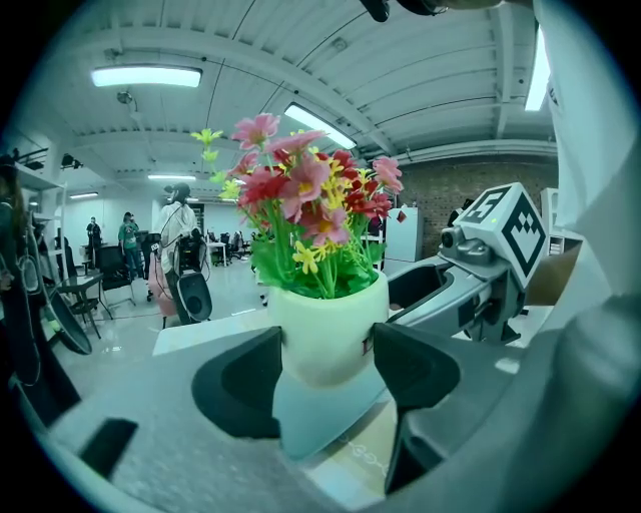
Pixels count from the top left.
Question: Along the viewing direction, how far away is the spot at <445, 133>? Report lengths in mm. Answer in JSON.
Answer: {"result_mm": 1732}

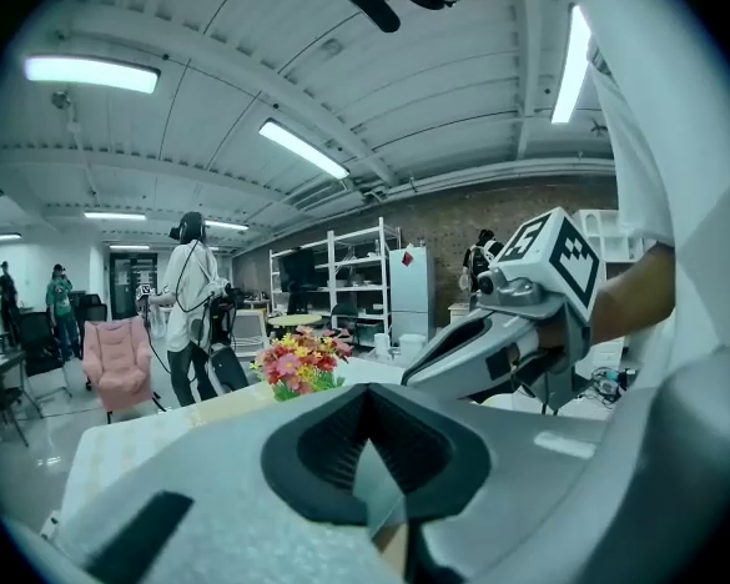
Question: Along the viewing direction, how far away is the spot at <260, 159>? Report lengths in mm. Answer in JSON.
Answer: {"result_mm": 2113}

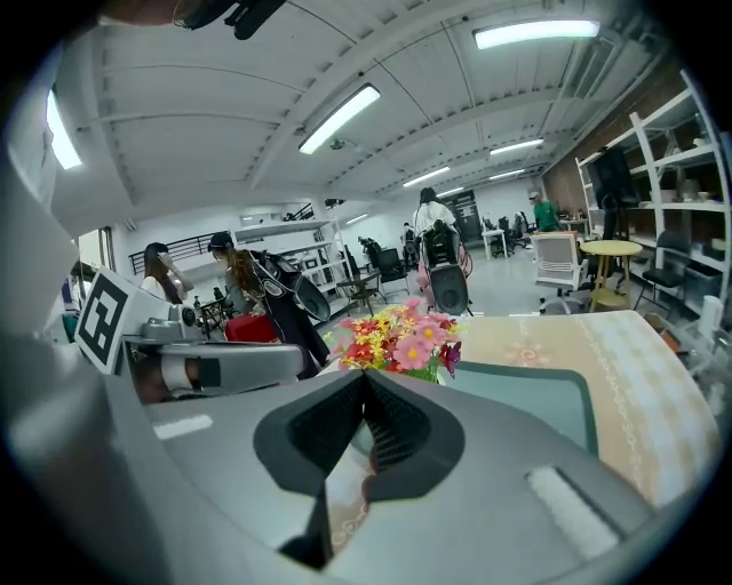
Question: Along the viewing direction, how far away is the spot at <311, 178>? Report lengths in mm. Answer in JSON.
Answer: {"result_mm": 3267}

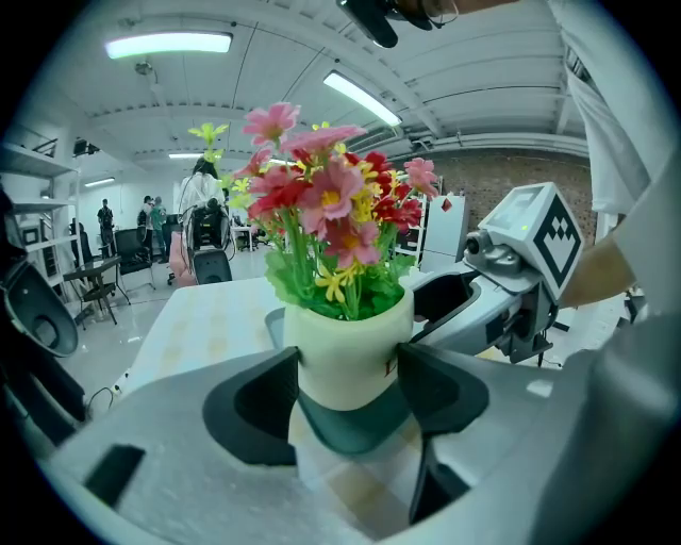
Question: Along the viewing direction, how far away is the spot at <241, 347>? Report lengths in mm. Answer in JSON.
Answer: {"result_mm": 188}

